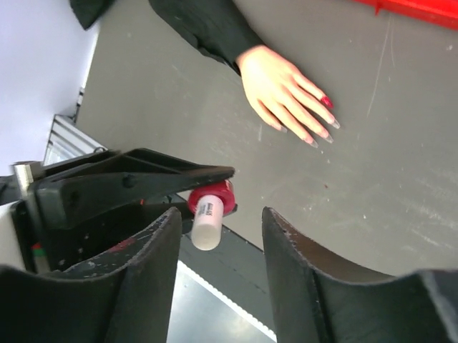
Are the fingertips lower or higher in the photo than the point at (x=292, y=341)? The fingertips are higher in the photo.
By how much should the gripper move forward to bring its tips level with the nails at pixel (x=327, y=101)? 25.1 centimeters more.
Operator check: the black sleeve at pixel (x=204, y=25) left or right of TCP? Confirmed: left.
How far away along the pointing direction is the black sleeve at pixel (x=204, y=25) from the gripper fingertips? Around 39.3 centimeters to go.
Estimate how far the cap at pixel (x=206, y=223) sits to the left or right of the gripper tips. Estimate: 0.9 centimeters to the left.
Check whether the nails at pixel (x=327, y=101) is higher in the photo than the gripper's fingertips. Yes.
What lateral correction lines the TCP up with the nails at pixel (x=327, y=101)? Just about 14.4 centimeters to the right.
